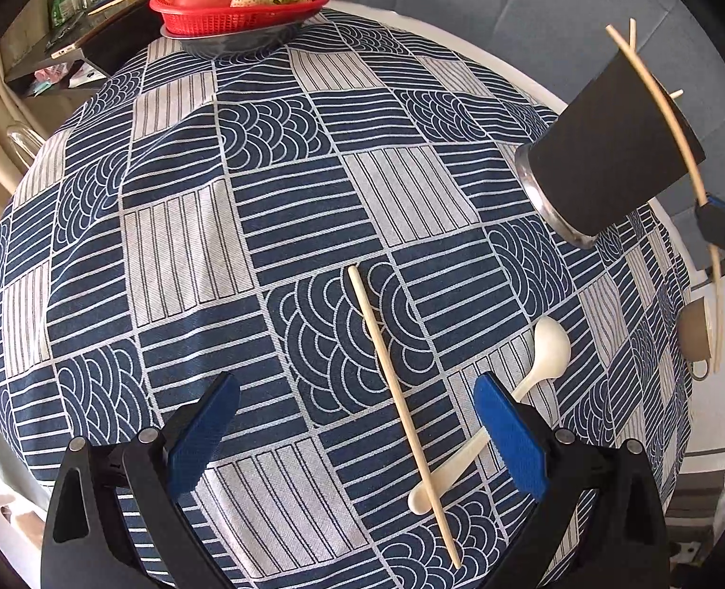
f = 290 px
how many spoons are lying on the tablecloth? There is one spoon on the tablecloth.
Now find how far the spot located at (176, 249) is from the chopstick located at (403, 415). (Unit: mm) 148 mm
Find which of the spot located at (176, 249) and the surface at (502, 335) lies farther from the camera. The surface at (502, 335)
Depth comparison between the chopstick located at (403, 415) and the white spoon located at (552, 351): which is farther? The white spoon
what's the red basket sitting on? a dark grey bowl or dish
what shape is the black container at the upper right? roughly cylindrical
